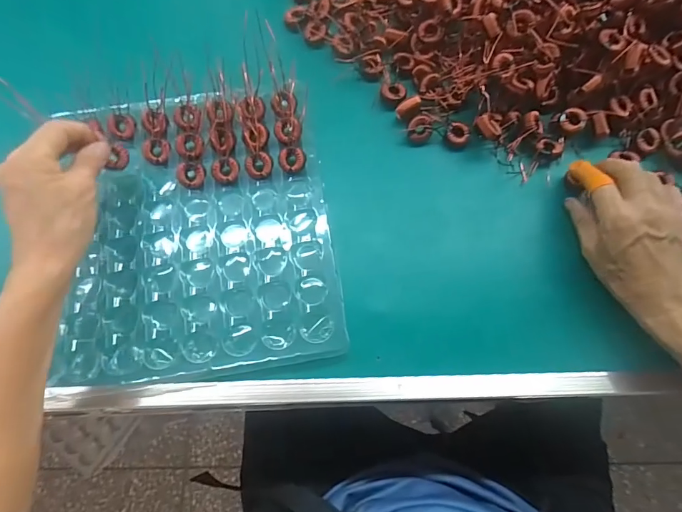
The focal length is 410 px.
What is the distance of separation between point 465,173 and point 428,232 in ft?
0.248

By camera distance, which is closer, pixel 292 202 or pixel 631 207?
pixel 631 207

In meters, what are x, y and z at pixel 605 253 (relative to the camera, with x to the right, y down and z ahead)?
(0.223, -0.002, 0.345)

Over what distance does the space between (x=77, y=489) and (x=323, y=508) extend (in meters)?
0.844

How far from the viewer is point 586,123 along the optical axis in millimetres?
407

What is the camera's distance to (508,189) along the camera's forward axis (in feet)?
1.344

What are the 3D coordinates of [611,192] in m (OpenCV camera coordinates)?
(0.225, -0.053, 0.340)

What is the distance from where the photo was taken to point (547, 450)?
0.490m

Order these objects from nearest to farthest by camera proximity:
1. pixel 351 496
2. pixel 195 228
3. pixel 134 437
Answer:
pixel 195 228
pixel 351 496
pixel 134 437

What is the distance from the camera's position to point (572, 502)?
46.7 cm

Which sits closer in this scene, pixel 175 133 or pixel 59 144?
pixel 59 144

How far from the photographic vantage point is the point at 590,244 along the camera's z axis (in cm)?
36.7

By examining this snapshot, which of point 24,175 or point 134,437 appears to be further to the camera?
point 134,437

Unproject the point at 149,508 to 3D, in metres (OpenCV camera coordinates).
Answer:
(-0.444, 0.587, 0.940)

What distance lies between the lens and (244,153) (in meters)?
0.412

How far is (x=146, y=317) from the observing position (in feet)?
1.178

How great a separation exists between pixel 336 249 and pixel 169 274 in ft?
0.533

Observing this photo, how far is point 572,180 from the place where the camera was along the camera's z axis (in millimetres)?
399

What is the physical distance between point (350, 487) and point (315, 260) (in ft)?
0.853

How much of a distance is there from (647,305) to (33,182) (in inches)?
19.02

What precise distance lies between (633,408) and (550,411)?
2.085 feet

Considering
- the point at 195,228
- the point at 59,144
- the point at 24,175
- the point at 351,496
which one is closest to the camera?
the point at 24,175

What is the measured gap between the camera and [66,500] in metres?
0.944
